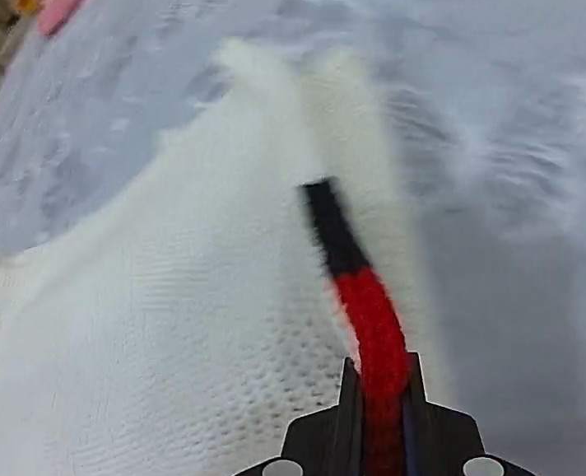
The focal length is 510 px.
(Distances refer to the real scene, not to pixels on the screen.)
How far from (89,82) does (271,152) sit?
42.0 centimetres

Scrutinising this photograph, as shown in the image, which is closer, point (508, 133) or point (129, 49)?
point (508, 133)

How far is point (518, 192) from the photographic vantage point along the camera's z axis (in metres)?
0.176

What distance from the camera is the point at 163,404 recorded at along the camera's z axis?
20.9cm

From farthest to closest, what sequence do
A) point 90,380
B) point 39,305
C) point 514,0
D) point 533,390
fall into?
1. point 39,305
2. point 90,380
3. point 514,0
4. point 533,390

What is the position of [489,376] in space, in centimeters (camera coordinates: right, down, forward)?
(6.4, 4.6, 15.5)

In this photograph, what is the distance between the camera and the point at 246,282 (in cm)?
21.0

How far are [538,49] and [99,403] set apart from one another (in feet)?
0.885

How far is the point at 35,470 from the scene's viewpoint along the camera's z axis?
25.9cm

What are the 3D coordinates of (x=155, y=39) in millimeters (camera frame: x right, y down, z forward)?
(-148, -203, 487)

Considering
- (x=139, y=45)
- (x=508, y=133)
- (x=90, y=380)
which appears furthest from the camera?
(x=139, y=45)

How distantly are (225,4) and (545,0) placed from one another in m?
0.296

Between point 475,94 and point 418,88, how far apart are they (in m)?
0.031

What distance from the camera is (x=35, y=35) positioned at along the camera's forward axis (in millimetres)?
1139

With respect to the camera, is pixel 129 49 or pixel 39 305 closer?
pixel 39 305

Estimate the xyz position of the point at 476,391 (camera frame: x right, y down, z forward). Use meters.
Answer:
(0.060, 0.051, 0.156)

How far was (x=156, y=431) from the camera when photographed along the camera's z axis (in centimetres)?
20.6

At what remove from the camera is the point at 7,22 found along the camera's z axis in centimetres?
196.8

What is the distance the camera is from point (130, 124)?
42.0 cm

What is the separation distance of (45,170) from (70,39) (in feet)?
1.278

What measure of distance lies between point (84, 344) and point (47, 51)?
84.8 cm

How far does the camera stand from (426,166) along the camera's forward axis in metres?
0.208

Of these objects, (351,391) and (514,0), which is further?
(514,0)
